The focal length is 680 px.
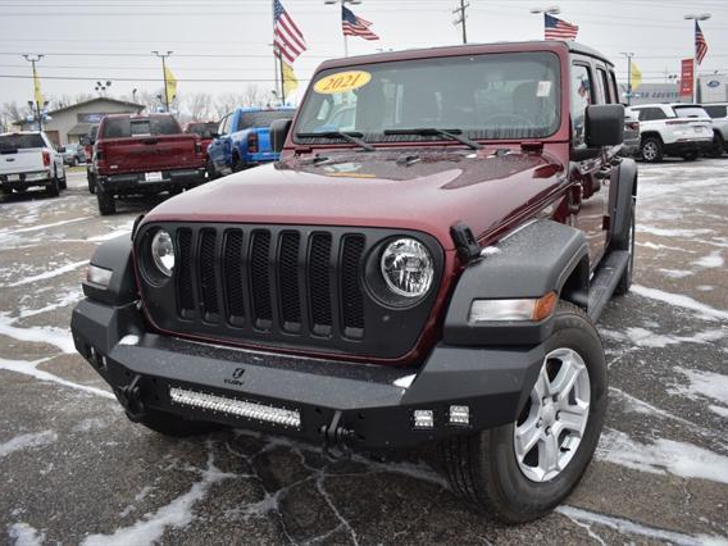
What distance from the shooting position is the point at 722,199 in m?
12.0

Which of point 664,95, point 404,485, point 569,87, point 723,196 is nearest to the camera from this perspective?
point 404,485

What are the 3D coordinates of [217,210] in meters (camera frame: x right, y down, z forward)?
(-0.60, -0.25, 2.79)

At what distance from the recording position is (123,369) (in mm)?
2773

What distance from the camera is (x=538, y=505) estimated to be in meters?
2.65

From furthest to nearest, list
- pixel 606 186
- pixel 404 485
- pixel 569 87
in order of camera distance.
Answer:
pixel 606 186, pixel 569 87, pixel 404 485

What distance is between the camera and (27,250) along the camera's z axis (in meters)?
9.45

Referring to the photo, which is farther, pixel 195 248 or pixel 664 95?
pixel 664 95

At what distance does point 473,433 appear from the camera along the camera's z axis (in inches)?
91.6

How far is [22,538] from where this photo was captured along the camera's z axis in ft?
9.19

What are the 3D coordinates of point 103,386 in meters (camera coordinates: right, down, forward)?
(-1.68, 0.73, 4.40)

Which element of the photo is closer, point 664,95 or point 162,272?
point 162,272

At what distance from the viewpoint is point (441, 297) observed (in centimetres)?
239

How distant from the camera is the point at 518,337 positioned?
7.41 feet

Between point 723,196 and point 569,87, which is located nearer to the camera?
point 569,87

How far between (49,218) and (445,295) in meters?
12.5

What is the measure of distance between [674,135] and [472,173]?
18.4 m

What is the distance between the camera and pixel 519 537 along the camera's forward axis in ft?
8.67

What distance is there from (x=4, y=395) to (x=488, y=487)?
10.9ft

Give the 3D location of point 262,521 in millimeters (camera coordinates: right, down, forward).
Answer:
(-427, 1040, 2848)

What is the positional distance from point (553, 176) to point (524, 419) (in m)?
1.30

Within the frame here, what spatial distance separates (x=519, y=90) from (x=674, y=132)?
17.6 m

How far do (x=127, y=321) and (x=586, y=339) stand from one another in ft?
6.39
